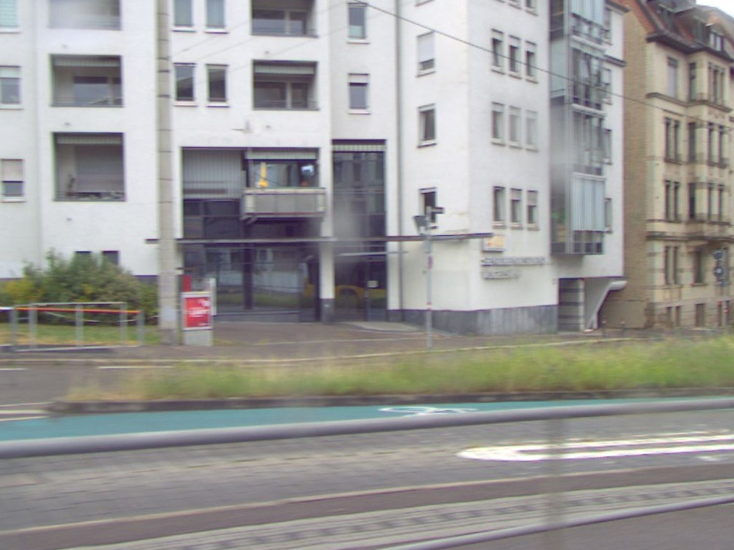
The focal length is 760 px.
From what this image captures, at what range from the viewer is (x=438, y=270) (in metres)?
31.0

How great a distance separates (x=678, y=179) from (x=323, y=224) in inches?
958

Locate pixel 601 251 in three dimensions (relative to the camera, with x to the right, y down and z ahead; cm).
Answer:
(1117, -106, 3829)

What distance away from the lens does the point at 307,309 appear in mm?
37907

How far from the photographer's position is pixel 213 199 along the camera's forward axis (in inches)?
1194

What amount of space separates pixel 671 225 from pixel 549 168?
45.1 feet

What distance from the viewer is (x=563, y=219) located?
1333 inches

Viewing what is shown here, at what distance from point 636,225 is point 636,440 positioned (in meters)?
36.6

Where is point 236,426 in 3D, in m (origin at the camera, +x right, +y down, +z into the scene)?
(-1.44, 1.60, 8.19)

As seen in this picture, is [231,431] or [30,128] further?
[30,128]

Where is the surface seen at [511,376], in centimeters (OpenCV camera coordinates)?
(212, 146, 1160)

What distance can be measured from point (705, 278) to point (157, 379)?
44.8m

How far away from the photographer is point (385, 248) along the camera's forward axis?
29941 millimetres

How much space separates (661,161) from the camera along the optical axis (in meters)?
43.4

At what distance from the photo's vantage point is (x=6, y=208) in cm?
2786

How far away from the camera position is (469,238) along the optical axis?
30.2 meters

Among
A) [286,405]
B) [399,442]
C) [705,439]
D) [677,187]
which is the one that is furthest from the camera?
[677,187]

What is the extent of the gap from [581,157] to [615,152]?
3582mm

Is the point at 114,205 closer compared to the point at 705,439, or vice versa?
the point at 705,439

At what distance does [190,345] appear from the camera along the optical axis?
1912cm

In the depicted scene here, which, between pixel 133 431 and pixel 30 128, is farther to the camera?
pixel 30 128

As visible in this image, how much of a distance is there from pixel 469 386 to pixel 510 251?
858 inches

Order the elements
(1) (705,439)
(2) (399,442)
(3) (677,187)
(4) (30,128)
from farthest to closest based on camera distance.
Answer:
(3) (677,187), (4) (30,128), (1) (705,439), (2) (399,442)
